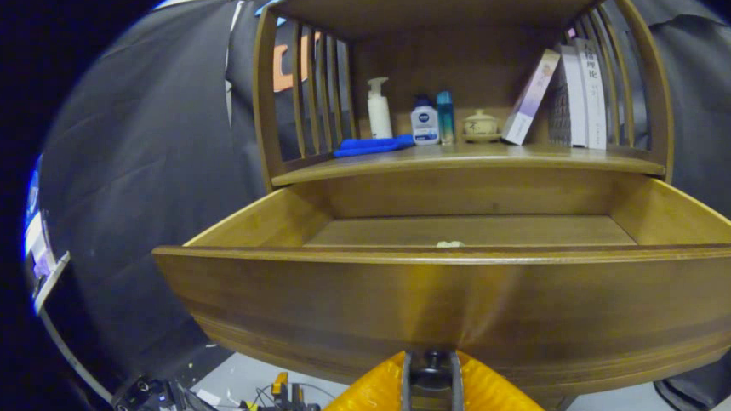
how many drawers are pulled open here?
just one
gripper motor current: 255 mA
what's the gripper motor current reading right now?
255 mA
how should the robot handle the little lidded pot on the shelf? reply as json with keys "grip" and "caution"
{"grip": "gently around the body", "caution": "keep it upright so the lid doesn't fall off"}
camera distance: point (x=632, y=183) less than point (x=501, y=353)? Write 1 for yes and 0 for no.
0
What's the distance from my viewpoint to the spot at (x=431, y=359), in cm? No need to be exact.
11 cm
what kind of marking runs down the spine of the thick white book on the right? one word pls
writing
